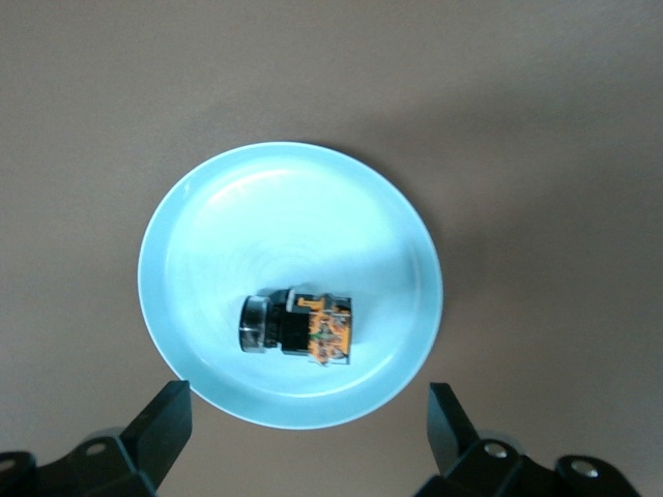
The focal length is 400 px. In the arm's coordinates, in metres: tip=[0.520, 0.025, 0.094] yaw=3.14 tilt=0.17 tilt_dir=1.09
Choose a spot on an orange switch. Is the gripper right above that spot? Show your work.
Orange switch: pixel (300, 326)
Going straight down, the gripper lands at: (326, 330)
Offset right in the image ≈ -0.014 m
Offset up in the image ≈ 0.003 m
Image right, in the arm's axes = (cos(yaw), sin(yaw)) = (cos(3.14), sin(3.14)) = (-1.000, 0.002)
Image up, in the arm's axes = (-sin(yaw), cos(yaw)) = (-0.002, -1.000)
Move = offset right × image right + offset up × image up = -0.014 × (-1.000, 0.002) + 0.003 × (-0.002, -1.000) = (0.014, -0.003) m
Target = tip + move = (0.520, 0.025) + (0.014, -0.003) = (0.534, 0.022) m
Length of the move = √(0.014² + (-0.003)²) = 0.014 m
Lined up (within 0.02 m)? 0.014 < 0.02, so yes
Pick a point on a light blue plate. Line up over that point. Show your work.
Light blue plate: pixel (289, 206)
Going straight down, the gripper lands at: (326, 330)
Offset right in the image ≈ -0.023 m
Offset up in the image ≈ 0.070 m
Image right, in the arm's axes = (cos(yaw), sin(yaw)) = (cos(3.14), sin(3.14)) = (-1.000, 0.002)
Image up, in the arm's axes = (-sin(yaw), cos(yaw)) = (-0.002, -1.000)
Move = offset right × image right + offset up × image up = -0.023 × (-1.000, 0.002) + 0.070 × (-0.002, -1.000) = (0.023, -0.070) m
Target = tip + move = (0.520, 0.025) + (0.023, -0.070) = (0.543, -0.045) m
Length of the move = √(0.023² + (-0.070)²) = 0.074 m
Already lined up (within 0.02 m)? 0.074 ≥ 0.02, so no
